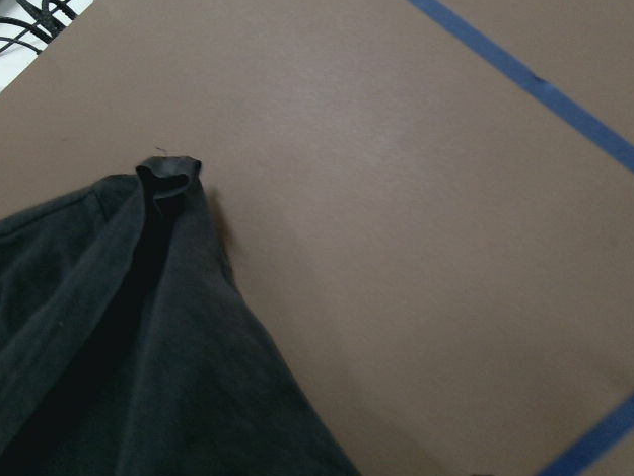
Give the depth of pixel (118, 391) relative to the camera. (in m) 0.237 metres
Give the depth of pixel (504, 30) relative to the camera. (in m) 0.244 metres
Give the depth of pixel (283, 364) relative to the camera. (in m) 0.223 metres
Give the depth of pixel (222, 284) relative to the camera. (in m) 0.233 metres
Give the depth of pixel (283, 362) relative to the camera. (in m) 0.224 metres
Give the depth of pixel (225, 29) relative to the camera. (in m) 0.298 metres
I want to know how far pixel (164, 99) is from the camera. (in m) 0.297 metres
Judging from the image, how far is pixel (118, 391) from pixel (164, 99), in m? 0.175 metres
